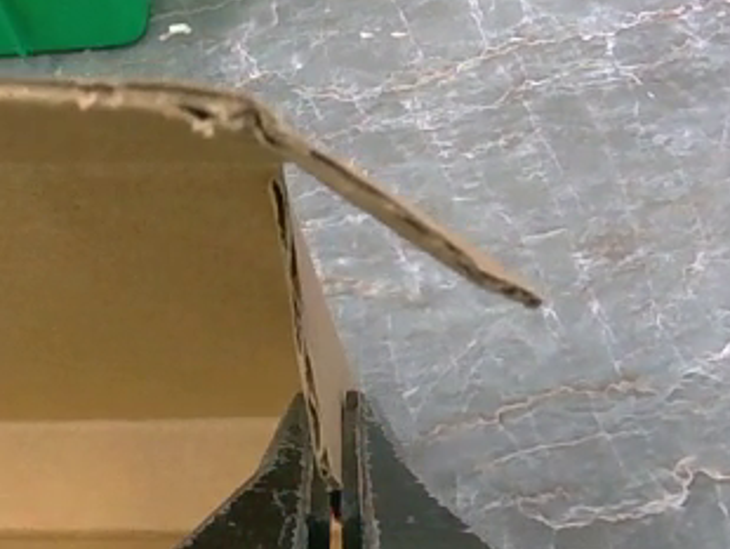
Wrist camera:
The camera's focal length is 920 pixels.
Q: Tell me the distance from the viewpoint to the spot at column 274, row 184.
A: about 0.135 m
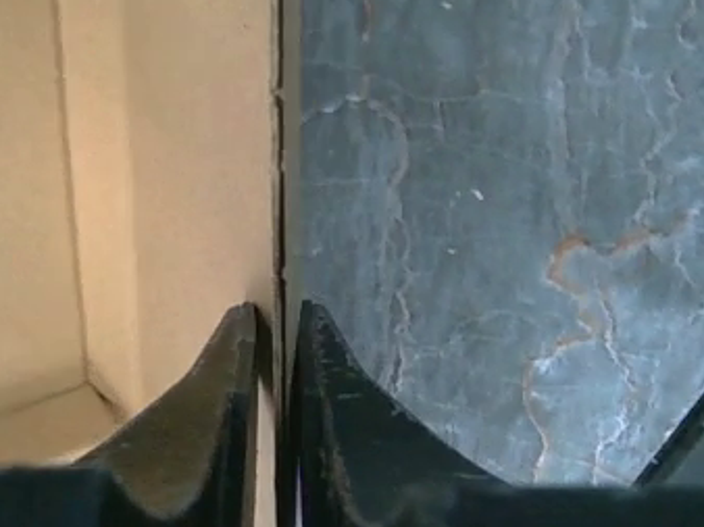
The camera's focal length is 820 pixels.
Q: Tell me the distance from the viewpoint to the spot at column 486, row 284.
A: about 0.200 m
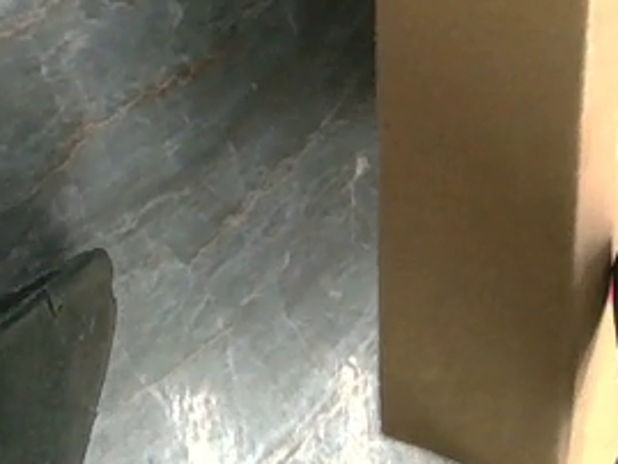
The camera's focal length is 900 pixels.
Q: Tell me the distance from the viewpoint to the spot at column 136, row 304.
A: about 0.169 m
